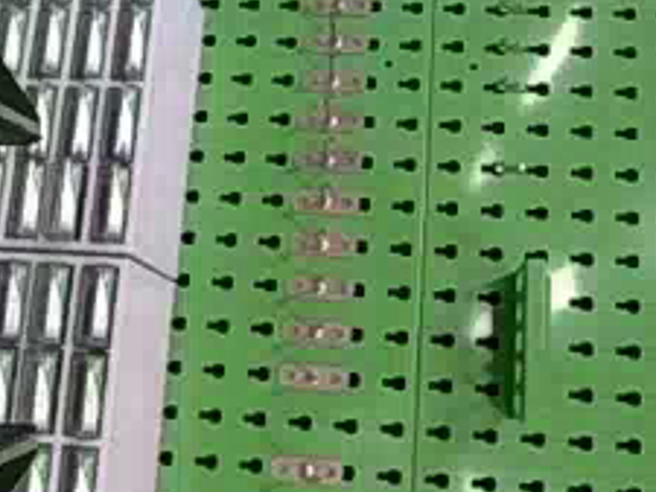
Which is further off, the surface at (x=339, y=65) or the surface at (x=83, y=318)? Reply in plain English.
I'd go with the surface at (x=339, y=65).
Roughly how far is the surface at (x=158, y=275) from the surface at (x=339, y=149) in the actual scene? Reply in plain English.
Around 25 centimetres, point to point.
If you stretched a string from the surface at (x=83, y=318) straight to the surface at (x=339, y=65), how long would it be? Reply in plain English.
roughly 42 centimetres
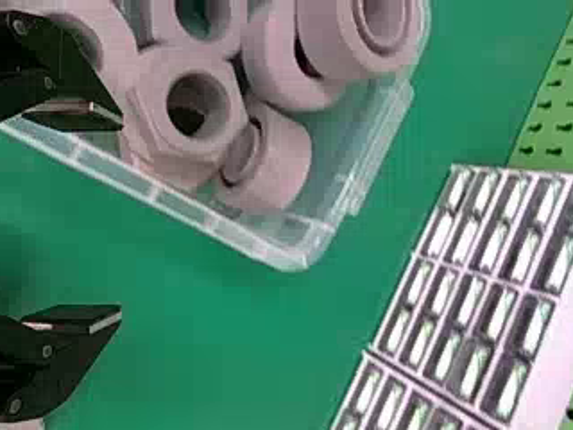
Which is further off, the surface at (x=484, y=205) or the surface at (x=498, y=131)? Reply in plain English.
I'd go with the surface at (x=498, y=131).
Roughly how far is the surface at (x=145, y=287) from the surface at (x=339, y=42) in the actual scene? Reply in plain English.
Around 29 centimetres, point to point.
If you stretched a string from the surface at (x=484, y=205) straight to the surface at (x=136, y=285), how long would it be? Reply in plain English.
roughly 47 centimetres
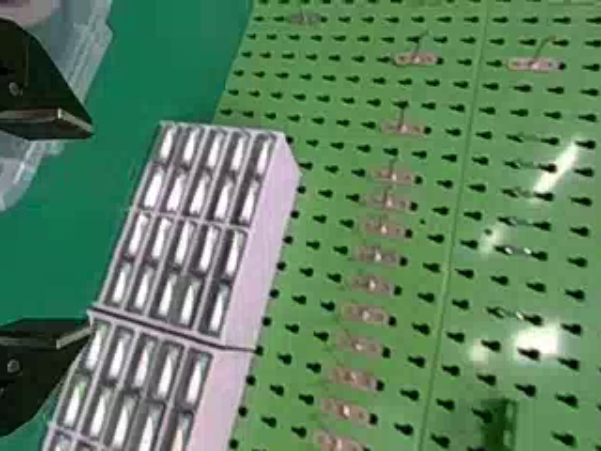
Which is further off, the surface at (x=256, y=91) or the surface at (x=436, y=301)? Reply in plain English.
I'd go with the surface at (x=256, y=91).
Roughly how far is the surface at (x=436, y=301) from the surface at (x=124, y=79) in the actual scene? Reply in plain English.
Around 58 centimetres, point to point.
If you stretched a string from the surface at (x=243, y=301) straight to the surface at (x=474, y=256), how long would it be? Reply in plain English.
roughly 37 centimetres
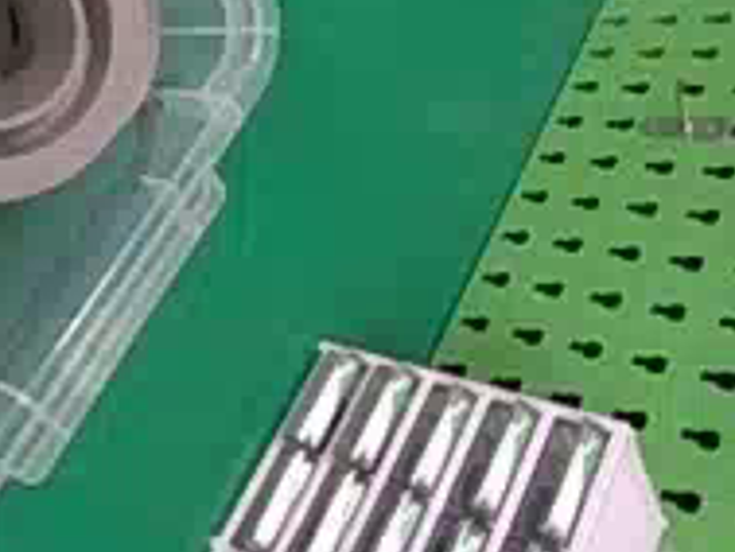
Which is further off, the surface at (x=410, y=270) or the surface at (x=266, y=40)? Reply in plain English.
I'd go with the surface at (x=410, y=270).
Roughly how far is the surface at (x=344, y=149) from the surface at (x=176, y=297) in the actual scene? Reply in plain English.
Around 18 centimetres, point to point.
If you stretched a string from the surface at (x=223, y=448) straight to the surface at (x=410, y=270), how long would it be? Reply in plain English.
roughly 24 centimetres
